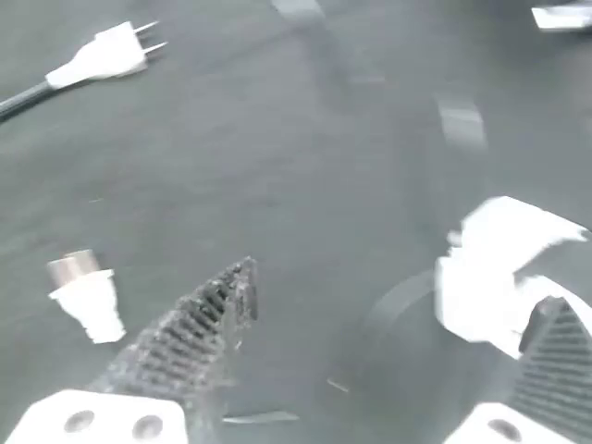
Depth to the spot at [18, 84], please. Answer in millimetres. ~251 mm
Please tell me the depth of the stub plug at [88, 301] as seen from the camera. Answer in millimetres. ~249 mm
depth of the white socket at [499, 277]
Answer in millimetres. ~306 mm
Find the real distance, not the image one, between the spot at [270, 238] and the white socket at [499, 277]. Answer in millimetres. ~170 mm
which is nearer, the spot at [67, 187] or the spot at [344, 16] the spot at [67, 187]
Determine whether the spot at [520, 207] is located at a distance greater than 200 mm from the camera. yep
